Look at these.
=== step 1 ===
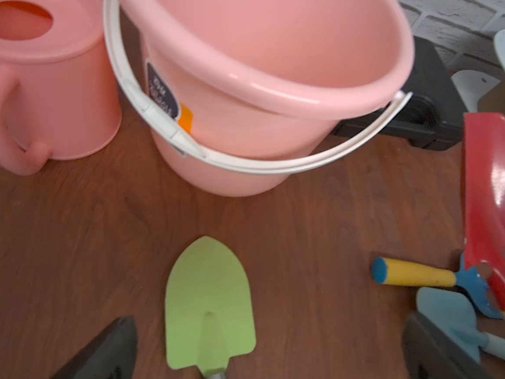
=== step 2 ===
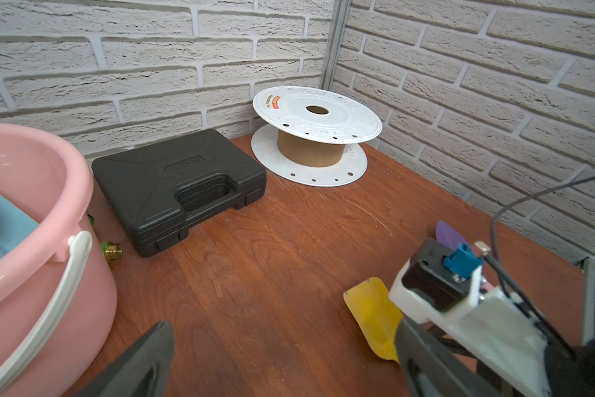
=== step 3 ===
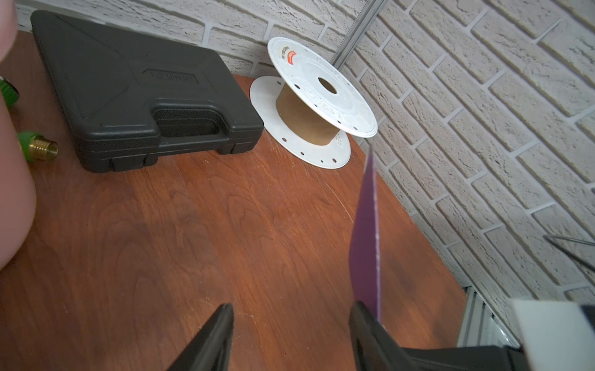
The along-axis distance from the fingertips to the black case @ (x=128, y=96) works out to 0.19 m.
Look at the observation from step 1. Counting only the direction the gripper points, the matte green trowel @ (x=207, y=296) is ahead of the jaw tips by 0.11 m.
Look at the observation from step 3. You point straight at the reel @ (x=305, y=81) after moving 0.02 m right and 0.08 m up.
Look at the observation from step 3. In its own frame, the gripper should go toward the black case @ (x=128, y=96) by 0.19 m left and 0.07 m up.
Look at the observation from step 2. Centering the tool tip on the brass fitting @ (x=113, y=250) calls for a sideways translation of 0.23 m left.
